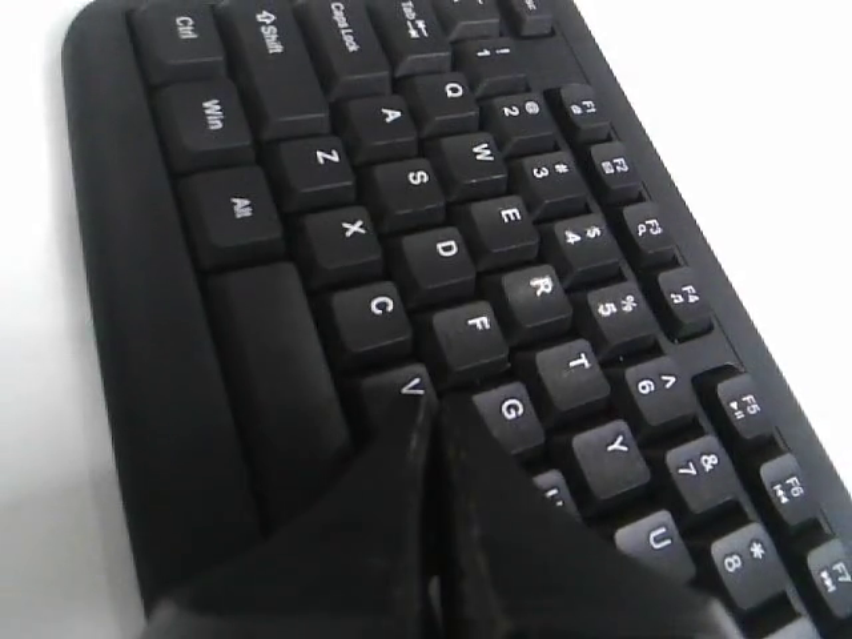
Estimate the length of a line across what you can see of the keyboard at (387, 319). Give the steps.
Actual size ≈ 15.0 cm
Endpoints: (95, 319), (748, 319)
Size in the image = 748 - 95 = 653 px
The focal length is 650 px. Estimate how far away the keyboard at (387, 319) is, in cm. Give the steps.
Depth = focal length * actual size / size in the image = 650 * 15.0 / 653 = 14.9 cm
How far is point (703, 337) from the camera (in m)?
0.160
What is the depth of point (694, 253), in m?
0.169
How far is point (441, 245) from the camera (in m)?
0.146
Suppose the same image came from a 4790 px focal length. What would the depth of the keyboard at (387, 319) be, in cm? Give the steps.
Depth = focal length * actual size / size in the image = 4790 * 15.0 / 653 = 110.0 cm
